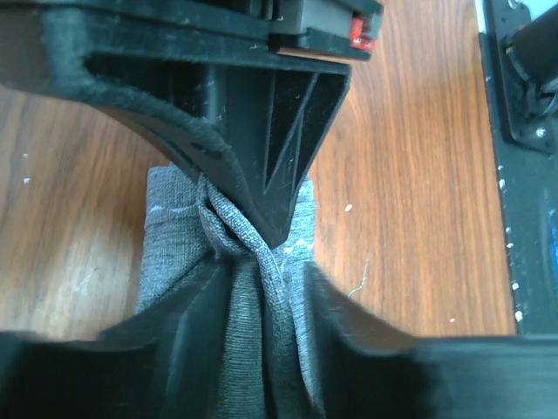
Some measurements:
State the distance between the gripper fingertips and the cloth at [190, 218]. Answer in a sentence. The gap between the jaw tips and the cloth at [190, 218] is about 4.0 centimeters.
